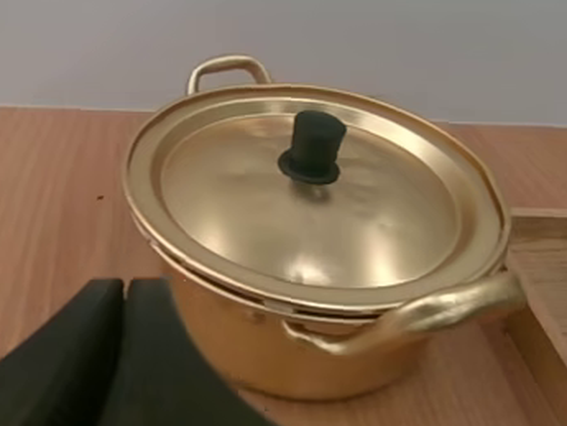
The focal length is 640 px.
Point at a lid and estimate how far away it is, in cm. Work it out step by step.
Location: (308, 198)
Opposite edges: (134, 139), (499, 262)
Apparent span = √((499 - 134)² + (262 - 139)²) = 385 px
Real span ≈ 16.5 cm
Distance from the camera = focal length · real span / apparent span = 640 · 16.5 / 385 = 27.4 cm
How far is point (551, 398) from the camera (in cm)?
27.2
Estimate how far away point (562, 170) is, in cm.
44.9
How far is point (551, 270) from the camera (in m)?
0.34
